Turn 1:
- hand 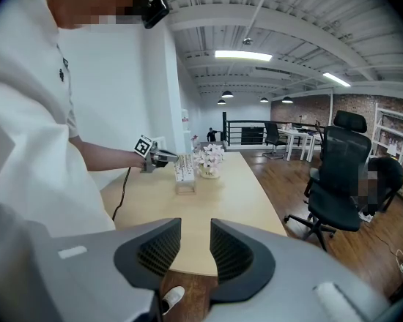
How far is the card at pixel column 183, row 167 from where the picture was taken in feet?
1.6 ft
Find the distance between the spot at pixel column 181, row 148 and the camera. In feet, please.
5.4 ft
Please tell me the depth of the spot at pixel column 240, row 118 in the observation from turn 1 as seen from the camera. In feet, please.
16.5 ft
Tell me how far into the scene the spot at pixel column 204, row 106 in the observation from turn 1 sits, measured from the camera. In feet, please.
16.2 ft
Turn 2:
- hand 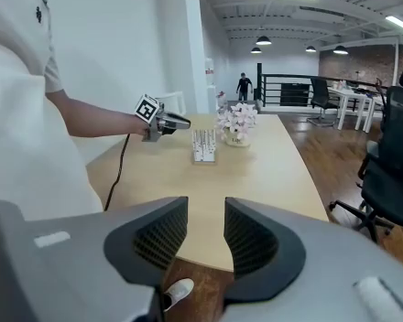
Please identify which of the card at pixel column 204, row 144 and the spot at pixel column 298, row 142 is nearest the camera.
the card at pixel column 204, row 144
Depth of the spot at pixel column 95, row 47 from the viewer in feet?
1.6 ft
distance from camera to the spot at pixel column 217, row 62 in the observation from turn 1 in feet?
8.7 ft
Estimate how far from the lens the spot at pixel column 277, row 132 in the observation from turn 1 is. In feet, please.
7.6 ft
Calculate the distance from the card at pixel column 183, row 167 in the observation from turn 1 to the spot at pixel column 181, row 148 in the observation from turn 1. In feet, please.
3.9 ft
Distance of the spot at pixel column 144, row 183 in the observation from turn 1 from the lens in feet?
2.1 ft
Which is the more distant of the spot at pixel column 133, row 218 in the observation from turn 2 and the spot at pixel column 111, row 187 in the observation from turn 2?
the spot at pixel column 111, row 187 in the observation from turn 2
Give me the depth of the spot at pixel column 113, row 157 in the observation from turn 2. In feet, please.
2.1 ft
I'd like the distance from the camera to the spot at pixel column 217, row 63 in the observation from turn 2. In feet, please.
9.4 ft
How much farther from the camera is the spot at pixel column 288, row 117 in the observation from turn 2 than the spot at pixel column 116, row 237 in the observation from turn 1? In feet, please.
8.6 ft
